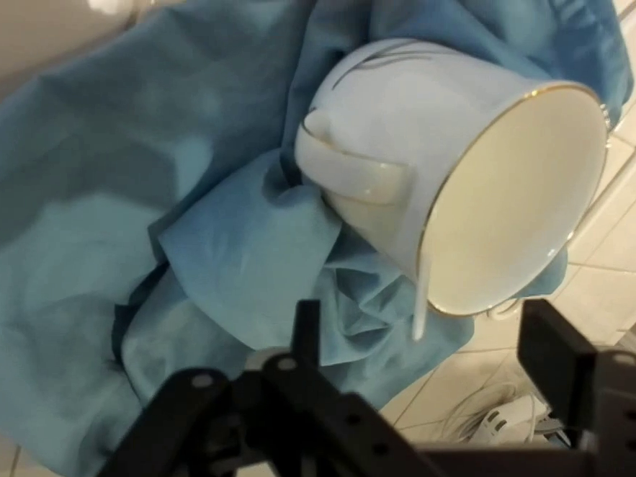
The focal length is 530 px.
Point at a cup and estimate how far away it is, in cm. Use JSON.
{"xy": [412, 101], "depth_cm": 17.5}
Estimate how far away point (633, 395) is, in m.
0.102
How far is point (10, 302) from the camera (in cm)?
19.0
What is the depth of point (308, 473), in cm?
10.2
